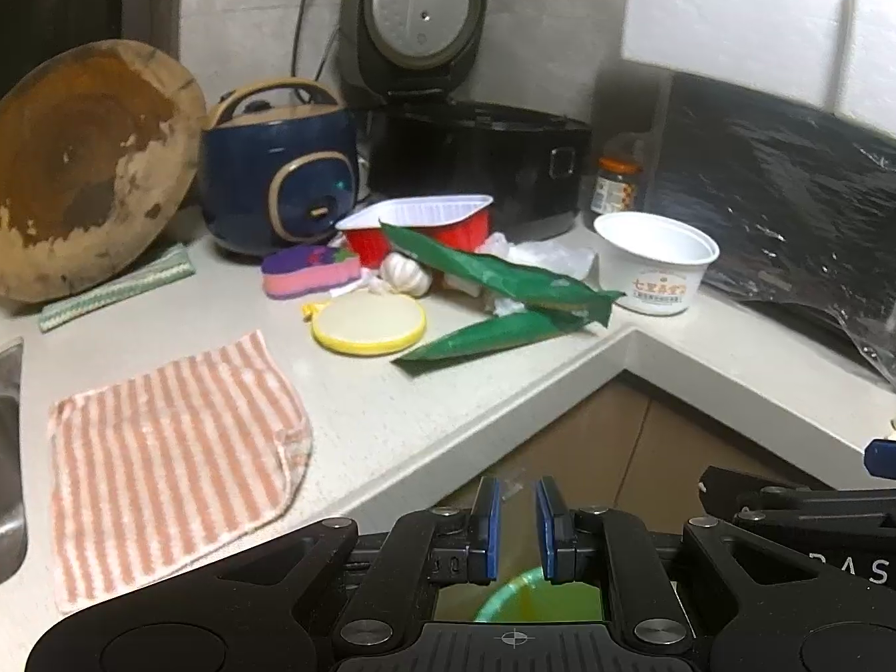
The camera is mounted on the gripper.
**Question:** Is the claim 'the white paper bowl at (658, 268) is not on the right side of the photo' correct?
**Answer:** No

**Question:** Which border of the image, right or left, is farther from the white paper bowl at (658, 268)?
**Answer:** Left

